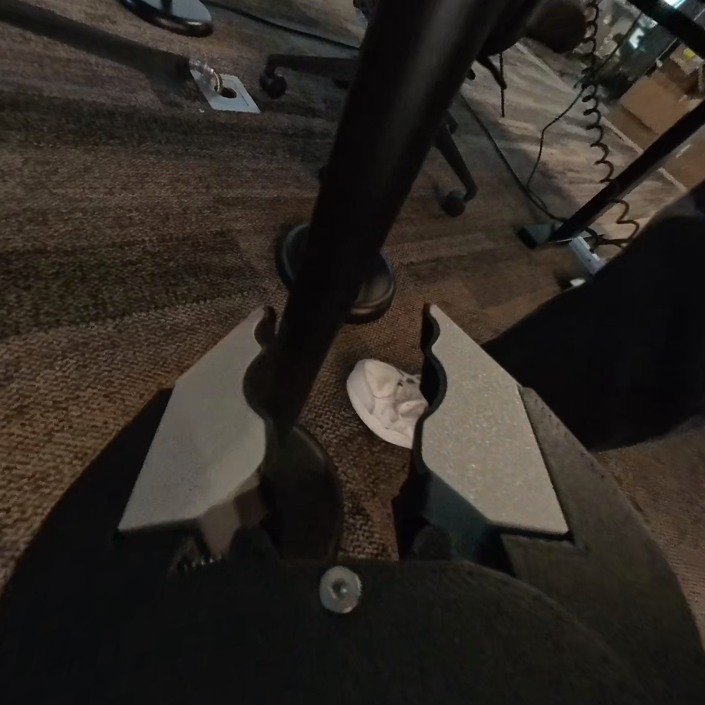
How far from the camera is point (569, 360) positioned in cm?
44.8

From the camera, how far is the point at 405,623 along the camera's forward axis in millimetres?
48

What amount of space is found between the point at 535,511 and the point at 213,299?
1.859 feet

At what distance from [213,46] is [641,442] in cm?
133.2

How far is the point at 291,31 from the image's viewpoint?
1.252 m

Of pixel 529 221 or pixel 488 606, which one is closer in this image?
pixel 488 606

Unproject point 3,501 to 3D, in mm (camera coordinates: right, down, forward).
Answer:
(-336, 143, 347)

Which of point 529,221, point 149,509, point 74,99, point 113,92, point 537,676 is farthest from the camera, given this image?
point 529,221

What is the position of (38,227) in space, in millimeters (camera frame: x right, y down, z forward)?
(-446, -178, 500)

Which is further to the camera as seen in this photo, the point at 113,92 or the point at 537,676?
the point at 113,92

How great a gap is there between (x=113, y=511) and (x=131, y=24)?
126.5cm

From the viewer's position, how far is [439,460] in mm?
74

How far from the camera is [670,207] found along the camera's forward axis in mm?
410

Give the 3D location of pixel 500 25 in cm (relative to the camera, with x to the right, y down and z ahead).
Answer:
(26.9, -59.3, 62.8)

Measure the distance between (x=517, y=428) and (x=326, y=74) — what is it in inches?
43.87

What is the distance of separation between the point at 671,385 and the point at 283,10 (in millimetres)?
1737

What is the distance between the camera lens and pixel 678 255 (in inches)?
14.74

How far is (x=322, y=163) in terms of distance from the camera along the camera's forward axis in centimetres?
89.2

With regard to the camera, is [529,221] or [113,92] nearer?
[113,92]

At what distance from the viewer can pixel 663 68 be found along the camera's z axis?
2.964 metres

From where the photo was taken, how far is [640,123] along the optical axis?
311.6cm

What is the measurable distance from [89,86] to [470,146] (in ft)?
4.068

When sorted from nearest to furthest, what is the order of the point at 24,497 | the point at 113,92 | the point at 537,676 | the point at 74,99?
1. the point at 537,676
2. the point at 24,497
3. the point at 74,99
4. the point at 113,92
